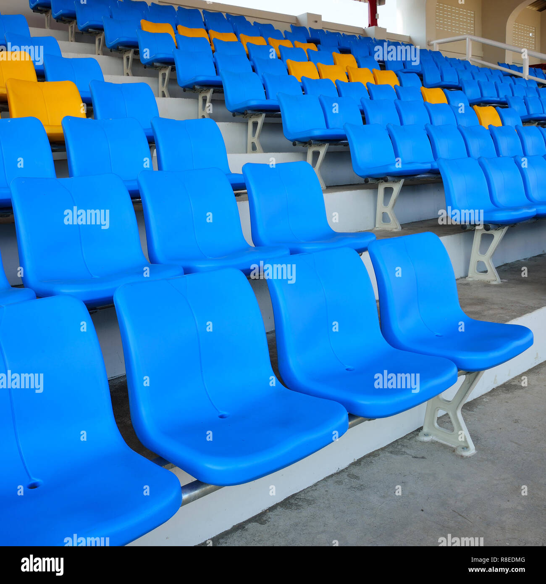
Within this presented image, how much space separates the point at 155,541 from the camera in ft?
3.65

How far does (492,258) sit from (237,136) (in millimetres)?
1615

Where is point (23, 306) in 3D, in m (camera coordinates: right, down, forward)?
(-0.41, 0.02, 0.93)

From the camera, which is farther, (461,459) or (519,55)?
(519,55)

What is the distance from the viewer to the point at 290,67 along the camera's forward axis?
167 inches

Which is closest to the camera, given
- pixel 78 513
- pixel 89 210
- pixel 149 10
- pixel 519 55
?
pixel 78 513

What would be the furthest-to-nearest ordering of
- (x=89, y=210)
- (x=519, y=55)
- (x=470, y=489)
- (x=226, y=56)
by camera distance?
(x=519, y=55) > (x=226, y=56) > (x=89, y=210) > (x=470, y=489)

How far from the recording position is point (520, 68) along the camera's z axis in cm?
941

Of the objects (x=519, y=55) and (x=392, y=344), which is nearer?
(x=392, y=344)

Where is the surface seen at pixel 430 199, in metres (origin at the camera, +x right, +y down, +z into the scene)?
(0.91, -0.53, 3.27)

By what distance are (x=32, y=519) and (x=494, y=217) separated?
222 cm

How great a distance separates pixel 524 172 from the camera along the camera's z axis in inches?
118

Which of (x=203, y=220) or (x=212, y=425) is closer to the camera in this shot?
(x=212, y=425)

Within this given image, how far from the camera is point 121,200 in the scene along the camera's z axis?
5.69 ft

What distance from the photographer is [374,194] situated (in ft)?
9.64

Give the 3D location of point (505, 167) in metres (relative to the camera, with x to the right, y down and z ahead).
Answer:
(1.19, -0.63, 2.89)

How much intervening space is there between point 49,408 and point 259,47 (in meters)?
4.31

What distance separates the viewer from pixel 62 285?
142cm

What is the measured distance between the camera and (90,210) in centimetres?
166

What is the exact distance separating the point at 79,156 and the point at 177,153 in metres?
0.41

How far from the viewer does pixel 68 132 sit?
2031 millimetres

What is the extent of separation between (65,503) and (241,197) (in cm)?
197

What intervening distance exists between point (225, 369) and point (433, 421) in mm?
764
